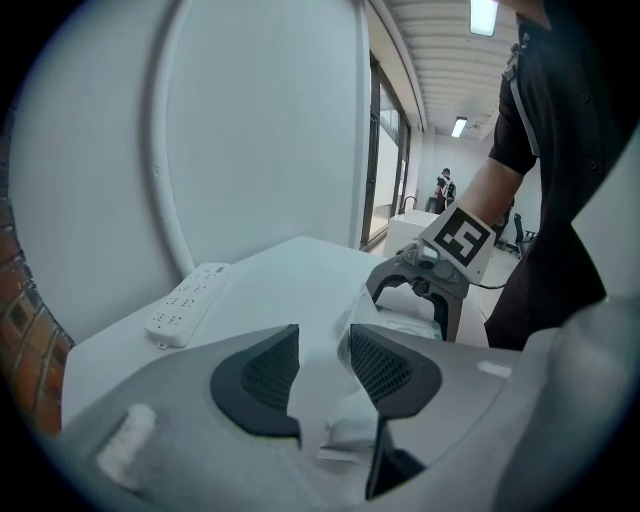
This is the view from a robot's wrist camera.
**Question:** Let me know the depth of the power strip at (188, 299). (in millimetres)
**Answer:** 220 mm.

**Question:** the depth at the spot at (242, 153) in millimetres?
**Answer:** 340 mm.

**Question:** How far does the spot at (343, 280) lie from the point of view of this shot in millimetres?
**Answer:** 346 mm.

